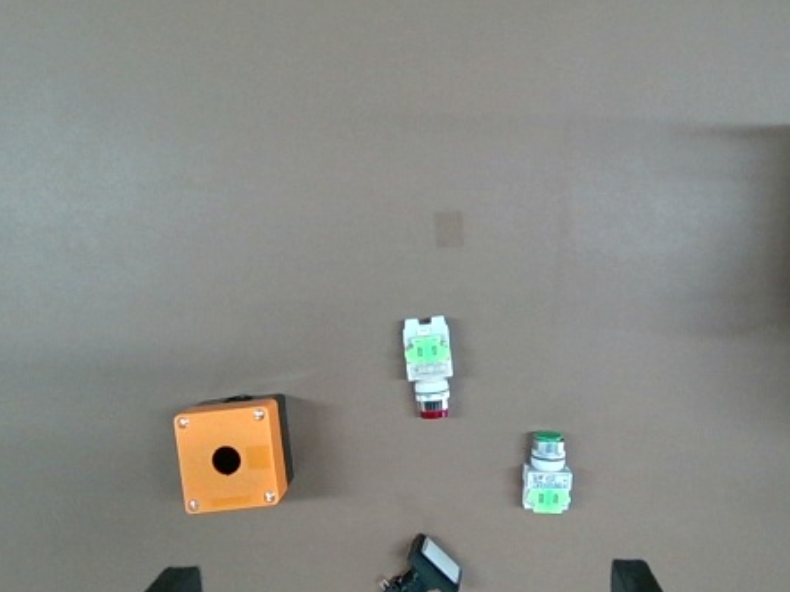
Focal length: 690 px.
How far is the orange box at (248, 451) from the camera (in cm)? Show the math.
Physical size ≈ 8.0 cm
Endpoints: (179, 459), (287, 447)
Size in pixels = sqrt((287 - 179)^2 + (459 - 447)^2) = 109 px
Distance from the camera = focal length * physical size / size in pixels = 690 * 8.0 / 109 = 50.6 cm
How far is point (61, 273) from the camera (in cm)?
56.6
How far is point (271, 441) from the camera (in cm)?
52.2
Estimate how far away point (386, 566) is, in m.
0.595
